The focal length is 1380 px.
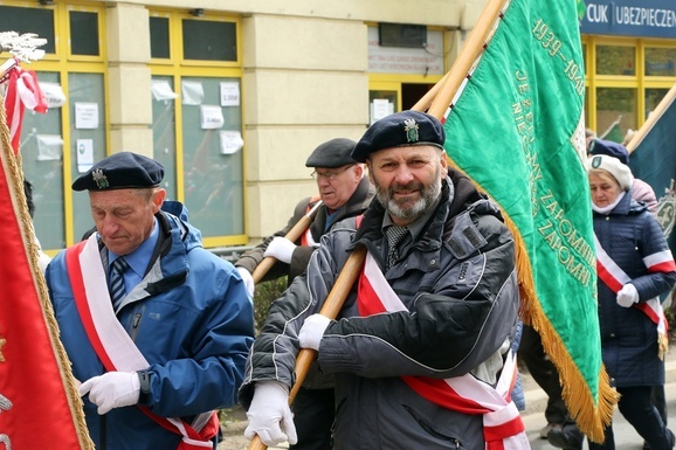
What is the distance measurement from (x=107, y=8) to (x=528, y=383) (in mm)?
5174

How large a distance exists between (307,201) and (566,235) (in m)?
2.07

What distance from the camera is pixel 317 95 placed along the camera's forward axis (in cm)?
1453

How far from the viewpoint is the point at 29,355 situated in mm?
4165

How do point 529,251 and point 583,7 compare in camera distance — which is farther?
point 583,7

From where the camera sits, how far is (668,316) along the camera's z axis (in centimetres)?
1269

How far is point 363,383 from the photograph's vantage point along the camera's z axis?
13.6 feet

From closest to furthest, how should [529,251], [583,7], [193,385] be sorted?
[193,385] → [529,251] → [583,7]

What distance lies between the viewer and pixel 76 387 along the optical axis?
4.19 m

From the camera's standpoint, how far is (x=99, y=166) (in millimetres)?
4416

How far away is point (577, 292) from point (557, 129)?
2.21 feet

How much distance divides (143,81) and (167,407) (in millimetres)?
8998

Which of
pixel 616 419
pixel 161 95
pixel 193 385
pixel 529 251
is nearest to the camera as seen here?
pixel 193 385

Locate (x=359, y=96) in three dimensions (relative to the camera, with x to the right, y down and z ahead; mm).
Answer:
(235, -1399, 14995)

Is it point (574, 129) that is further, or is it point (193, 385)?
point (574, 129)

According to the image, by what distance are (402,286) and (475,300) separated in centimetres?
28

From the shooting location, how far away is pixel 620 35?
18228 mm

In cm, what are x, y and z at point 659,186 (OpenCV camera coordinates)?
(228, -27, 976)

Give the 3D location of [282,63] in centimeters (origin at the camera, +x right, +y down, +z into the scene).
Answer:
(-57, -165, 1413)

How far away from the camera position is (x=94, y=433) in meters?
4.38

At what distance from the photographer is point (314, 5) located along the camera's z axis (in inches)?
563

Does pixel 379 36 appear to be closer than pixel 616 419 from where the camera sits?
No

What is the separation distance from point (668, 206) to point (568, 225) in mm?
4369
